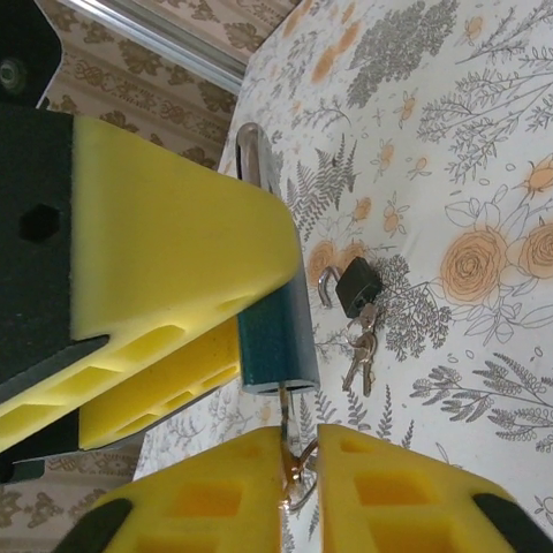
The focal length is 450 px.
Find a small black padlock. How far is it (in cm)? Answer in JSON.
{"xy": [358, 285], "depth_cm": 29.1}
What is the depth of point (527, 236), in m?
0.212
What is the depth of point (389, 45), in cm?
36.9
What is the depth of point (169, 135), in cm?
75.2
